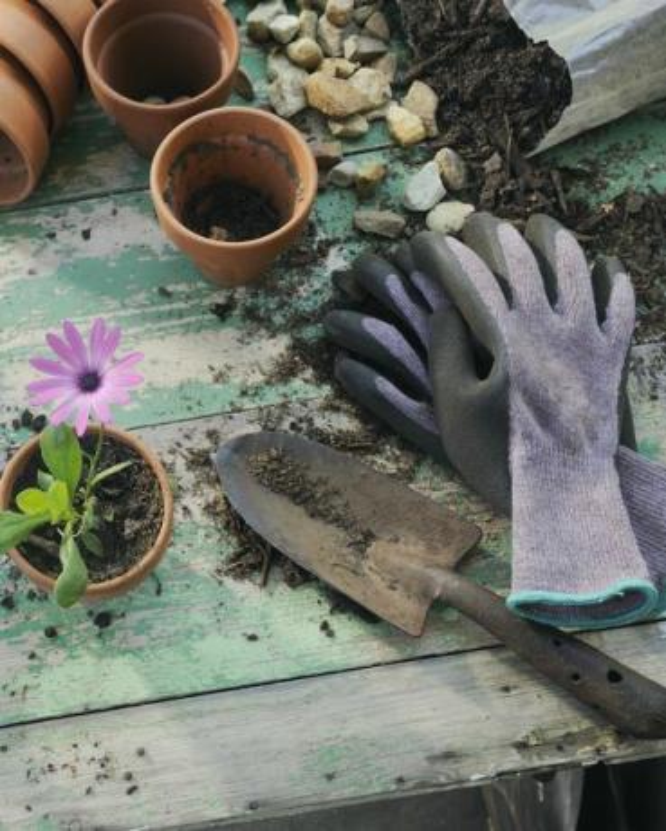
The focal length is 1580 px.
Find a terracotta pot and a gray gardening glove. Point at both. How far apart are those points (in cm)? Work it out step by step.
Terracotta pot: pixel (244, 165), depth: about 91.9 cm
Gray gardening glove: pixel (555, 418), depth: about 85.7 cm
Difference in the image plane: about 22.6 cm
Depth difference = 91.9 - 85.7 = 6.2 cm
Distance = sqrt(difference in the image plane^2 + depth difference^2) = sqrt(22.6^2 + 6.2^2) = 23.4 cm
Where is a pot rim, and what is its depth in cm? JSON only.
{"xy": [219, 114], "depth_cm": 88.7}
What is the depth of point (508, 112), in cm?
96.4
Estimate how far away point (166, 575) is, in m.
0.861
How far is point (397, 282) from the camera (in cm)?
89.6
